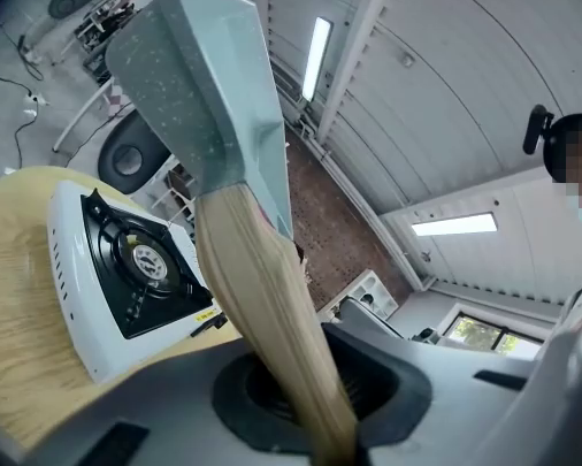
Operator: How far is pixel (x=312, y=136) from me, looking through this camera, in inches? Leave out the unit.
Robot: 116
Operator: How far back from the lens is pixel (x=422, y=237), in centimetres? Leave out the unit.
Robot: 255
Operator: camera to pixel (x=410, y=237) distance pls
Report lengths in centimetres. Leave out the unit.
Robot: 289
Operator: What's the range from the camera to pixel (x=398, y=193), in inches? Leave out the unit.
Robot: 94
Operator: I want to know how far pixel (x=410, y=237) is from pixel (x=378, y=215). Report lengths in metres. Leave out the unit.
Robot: 0.76
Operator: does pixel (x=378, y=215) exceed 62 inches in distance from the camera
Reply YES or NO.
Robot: YES
